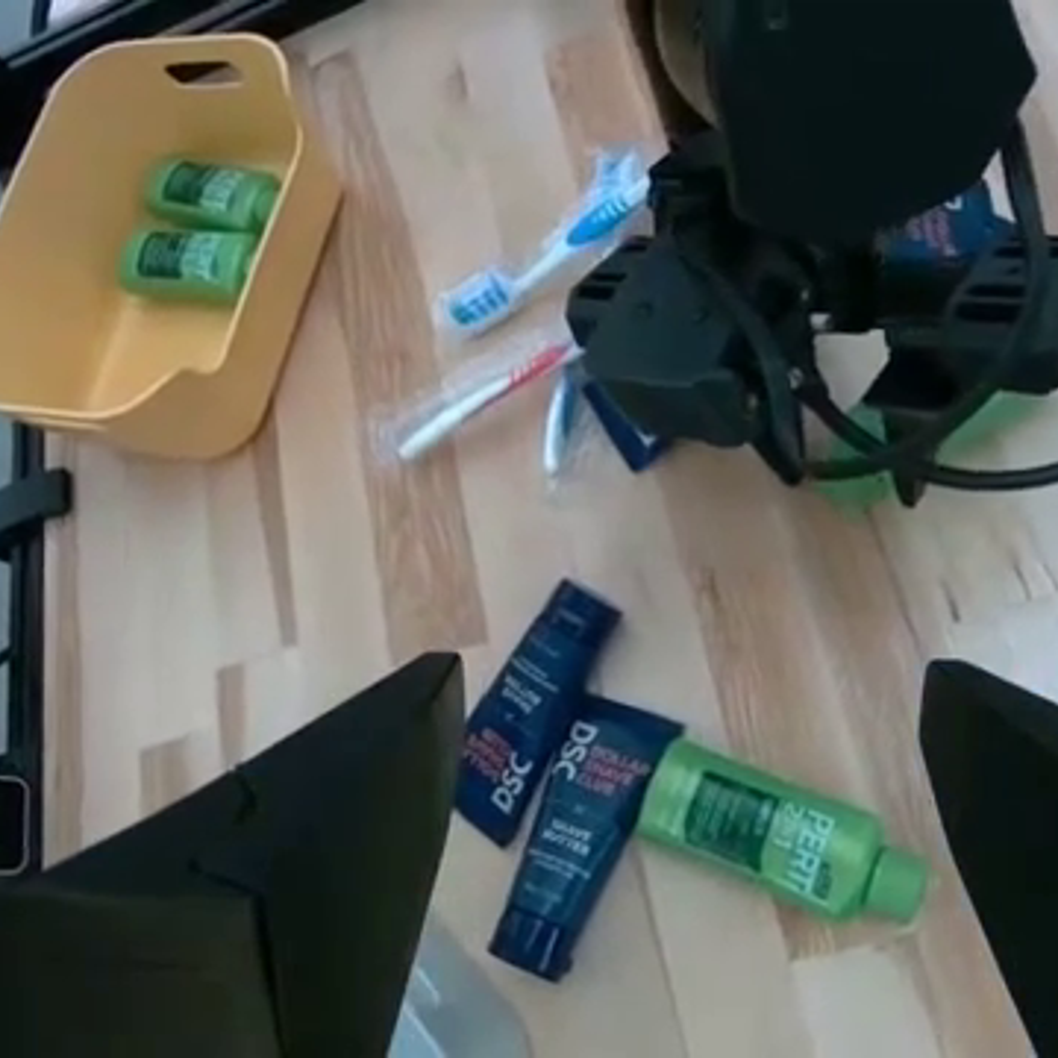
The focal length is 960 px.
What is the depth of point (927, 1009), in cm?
31.5
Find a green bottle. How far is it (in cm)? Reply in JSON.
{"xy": [800, 841], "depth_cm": 31.8}
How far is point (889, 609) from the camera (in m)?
0.36
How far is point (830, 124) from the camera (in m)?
0.19
